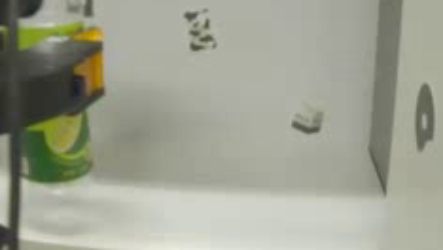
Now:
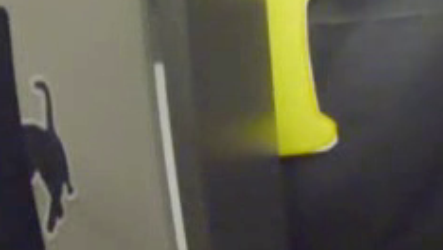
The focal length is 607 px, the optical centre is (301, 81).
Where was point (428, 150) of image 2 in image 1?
out of view
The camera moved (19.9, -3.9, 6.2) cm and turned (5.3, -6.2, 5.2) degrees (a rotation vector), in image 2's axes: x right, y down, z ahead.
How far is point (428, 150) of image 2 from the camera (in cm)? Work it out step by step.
Same point in image 1: out of view, so can't triangulate
Depth by eye ≈ 87.2 cm
